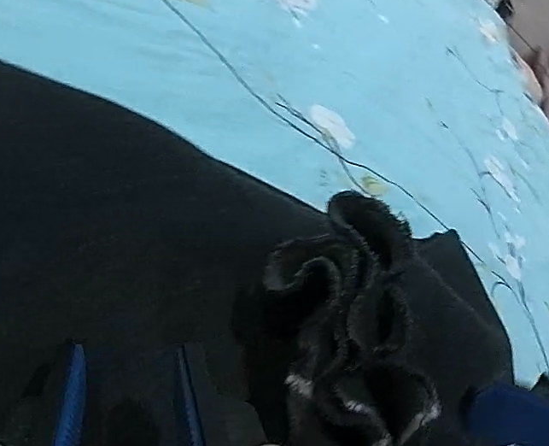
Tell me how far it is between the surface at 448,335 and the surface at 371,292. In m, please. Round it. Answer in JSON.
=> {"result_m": 0.05}
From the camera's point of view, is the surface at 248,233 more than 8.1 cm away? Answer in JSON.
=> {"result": true}
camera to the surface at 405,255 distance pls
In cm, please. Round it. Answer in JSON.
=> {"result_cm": 17}
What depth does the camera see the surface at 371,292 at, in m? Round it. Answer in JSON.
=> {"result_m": 0.16}
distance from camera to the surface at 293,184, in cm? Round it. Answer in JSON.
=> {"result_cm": 26}
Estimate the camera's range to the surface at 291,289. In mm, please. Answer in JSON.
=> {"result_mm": 165}
